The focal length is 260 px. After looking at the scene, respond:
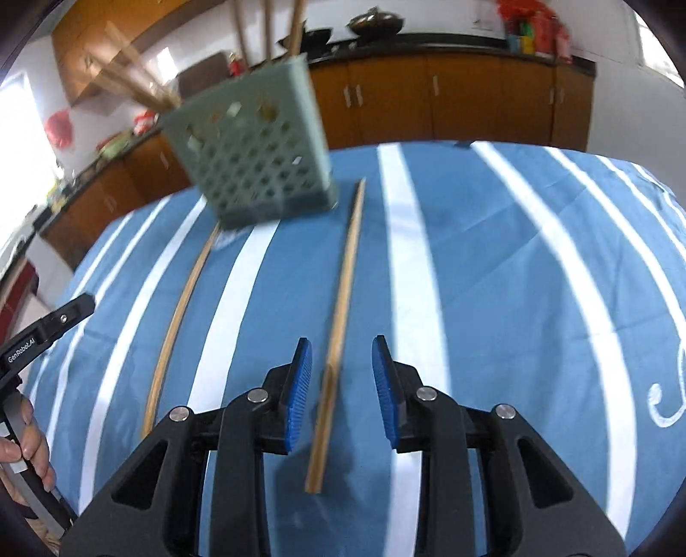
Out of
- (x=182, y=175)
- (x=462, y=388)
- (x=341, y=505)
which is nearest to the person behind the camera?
(x=341, y=505)

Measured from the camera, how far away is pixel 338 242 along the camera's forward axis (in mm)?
209

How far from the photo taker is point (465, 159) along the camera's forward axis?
0.878 ft

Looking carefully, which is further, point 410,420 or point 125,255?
point 125,255

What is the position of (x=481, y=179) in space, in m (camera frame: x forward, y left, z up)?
(0.235, -0.144, 0.103)

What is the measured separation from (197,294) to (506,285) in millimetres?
239

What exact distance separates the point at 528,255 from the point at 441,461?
6.67 inches

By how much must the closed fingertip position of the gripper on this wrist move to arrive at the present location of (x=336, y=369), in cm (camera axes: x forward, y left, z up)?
(1.0, 0.5, -1.3)

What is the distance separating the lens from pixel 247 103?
15.8 centimetres

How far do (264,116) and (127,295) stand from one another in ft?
0.810

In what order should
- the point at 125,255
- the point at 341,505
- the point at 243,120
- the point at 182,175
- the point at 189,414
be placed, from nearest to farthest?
the point at 189,414 → the point at 341,505 → the point at 243,120 → the point at 125,255 → the point at 182,175

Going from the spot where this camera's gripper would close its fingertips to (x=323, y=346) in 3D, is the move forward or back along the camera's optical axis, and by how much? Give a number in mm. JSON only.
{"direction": "forward", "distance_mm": 23}

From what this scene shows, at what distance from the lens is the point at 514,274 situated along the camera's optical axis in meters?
0.154

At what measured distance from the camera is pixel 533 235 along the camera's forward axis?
172mm

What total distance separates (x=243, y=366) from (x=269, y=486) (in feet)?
0.251

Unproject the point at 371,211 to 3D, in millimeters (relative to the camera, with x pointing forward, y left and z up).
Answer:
(228, -24, 59)

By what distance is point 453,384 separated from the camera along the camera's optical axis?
0.120m

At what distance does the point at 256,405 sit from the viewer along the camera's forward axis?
7.2 centimetres

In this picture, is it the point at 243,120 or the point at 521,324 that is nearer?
the point at 521,324

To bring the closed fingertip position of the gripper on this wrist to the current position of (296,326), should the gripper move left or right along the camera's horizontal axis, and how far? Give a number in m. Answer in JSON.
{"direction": "left", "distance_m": 0.031}

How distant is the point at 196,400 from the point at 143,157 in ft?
5.814

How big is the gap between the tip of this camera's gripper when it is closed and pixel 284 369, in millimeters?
41

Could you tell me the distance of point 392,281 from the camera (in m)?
0.173

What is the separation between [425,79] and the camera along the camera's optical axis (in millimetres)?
955

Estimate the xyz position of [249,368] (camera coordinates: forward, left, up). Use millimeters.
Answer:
(150, 58, -56)

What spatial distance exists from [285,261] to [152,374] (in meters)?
0.144

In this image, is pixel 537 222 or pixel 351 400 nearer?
pixel 351 400
